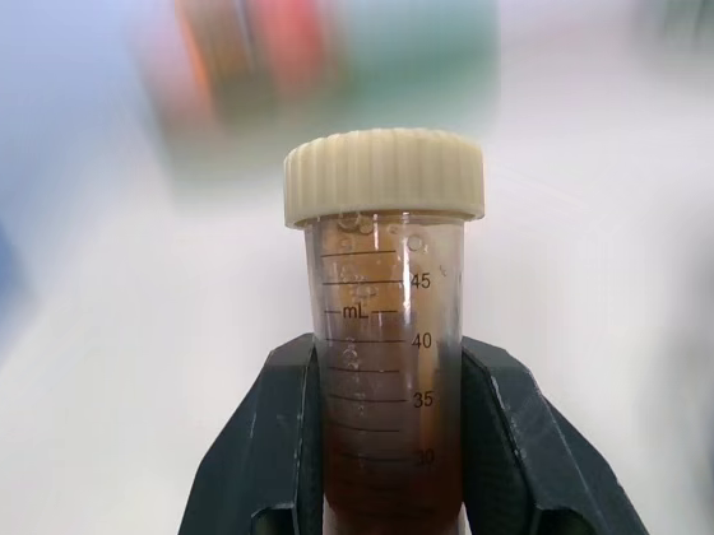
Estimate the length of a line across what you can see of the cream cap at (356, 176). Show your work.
True size ≈ 3.2 cm
Edges: (284, 179), (482, 171)
Size in pixels = √((482 − 284)² + (179 − 171)²) = 198 px
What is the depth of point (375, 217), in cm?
7.5
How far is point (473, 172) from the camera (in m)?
0.079
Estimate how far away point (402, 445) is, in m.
0.077
